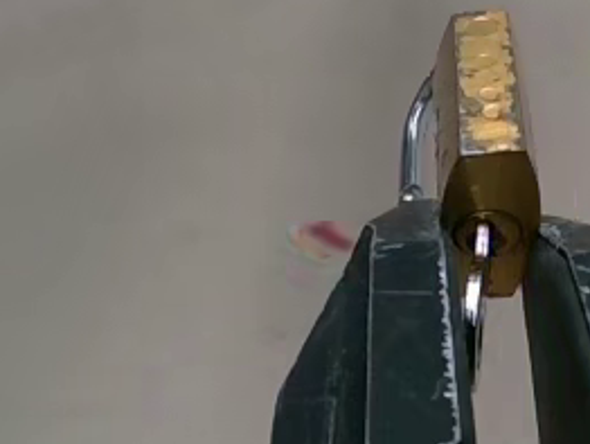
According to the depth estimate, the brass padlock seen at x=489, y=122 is 9.5 cm from the camera.
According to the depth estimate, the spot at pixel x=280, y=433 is 6.6 cm from the camera.
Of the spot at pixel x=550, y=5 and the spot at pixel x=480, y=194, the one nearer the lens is the spot at pixel x=480, y=194.
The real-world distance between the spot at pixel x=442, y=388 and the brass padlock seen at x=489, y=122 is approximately 3.9 cm.
